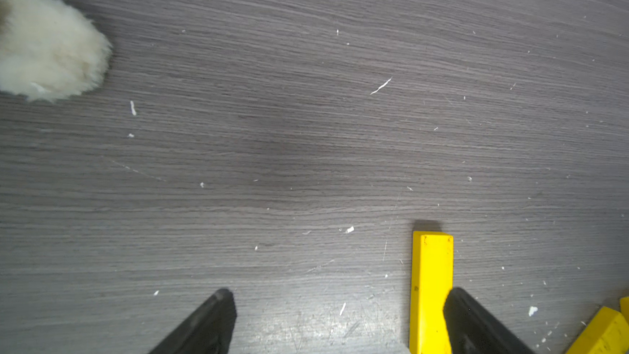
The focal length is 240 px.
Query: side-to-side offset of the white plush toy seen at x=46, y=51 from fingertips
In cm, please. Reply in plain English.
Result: Centering the tool tip on the white plush toy seen at x=46, y=51 calls for a sideways translation of 16.8 centimeters left.
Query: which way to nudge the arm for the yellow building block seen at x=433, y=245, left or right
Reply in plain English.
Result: With respect to the fingers, the yellow building block seen at x=433, y=245 is located on the right.
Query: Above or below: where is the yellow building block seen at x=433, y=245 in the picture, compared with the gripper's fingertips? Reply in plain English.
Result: In the picture, the yellow building block seen at x=433, y=245 is above the gripper's fingertips.
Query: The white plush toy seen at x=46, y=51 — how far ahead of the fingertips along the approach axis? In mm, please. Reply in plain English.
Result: In the pointing direction, the distance still to close between the jaws and the white plush toy seen at x=46, y=51 is 92 millimeters.
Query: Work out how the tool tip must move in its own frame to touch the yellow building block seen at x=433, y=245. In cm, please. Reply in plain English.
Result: The TCP reaches the yellow building block seen at x=433, y=245 after a tool-frame translation of 8.0 centimeters right, 5.0 centimeters down and 8.3 centimeters forward.
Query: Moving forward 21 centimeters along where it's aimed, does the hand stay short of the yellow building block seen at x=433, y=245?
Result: nope
